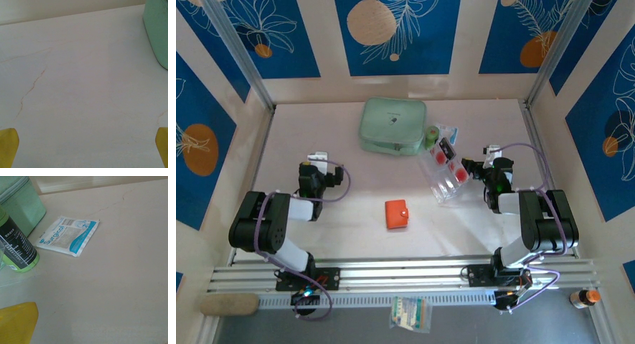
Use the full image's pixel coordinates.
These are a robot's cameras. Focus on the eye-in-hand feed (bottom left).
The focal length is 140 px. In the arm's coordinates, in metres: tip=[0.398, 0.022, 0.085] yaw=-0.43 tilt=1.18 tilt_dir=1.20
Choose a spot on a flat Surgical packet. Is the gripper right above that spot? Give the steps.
Flat Surgical packet: at (67, 235)
Spot straight below the gripper: (114, 334)
Gap right in the picture: about -0.081 m
Gap up in the picture: about 0.169 m
Picture right, in the arm's axes = (cos(yaw), sin(yaw)) = (cos(-0.43), sin(-0.43)) = (0.909, -0.417)
Picture up, in the arm's axes = (-sin(yaw), cos(yaw)) = (0.417, 0.909)
Move = gap right * picture right + gap up * picture up = -0.081 * (0.909, -0.417) + 0.169 * (0.417, 0.909) = (-0.003, 0.187) m
Goal = tip + move = (0.398, 0.022) + (-0.003, 0.187) = (0.395, 0.209) m
Distance to move = sqrt((-0.003)^2 + 0.187^2) = 0.187 m
Lined up (within 0.02 m)? 0.187 >= 0.02, so no
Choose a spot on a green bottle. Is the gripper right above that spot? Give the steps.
Green bottle: at (13, 244)
Spot straight below the gripper: (114, 334)
Gap right in the picture: about -0.132 m
Gap up in the picture: about 0.103 m
Picture right, in the arm's axes = (cos(yaw), sin(yaw)) = (cos(-0.43), sin(-0.43)) = (0.909, -0.417)
Picture up, in the arm's axes = (-sin(yaw), cos(yaw)) = (0.417, 0.909)
Move = gap right * picture right + gap up * picture up = -0.132 * (0.909, -0.417) + 0.103 * (0.417, 0.909) = (-0.077, 0.149) m
Goal = tip + move = (0.398, 0.022) + (-0.077, 0.149) = (0.321, 0.171) m
Distance to move = sqrt((-0.077)^2 + 0.149^2) = 0.168 m
Lined up (within 0.02 m)? 0.168 >= 0.02, so no
